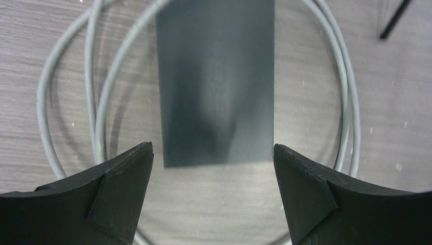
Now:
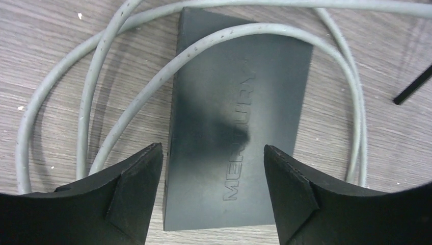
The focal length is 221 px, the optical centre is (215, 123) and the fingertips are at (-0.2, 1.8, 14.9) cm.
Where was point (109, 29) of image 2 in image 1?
[95, 7]
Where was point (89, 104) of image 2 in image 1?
[91, 70]
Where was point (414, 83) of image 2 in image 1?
[395, 17]
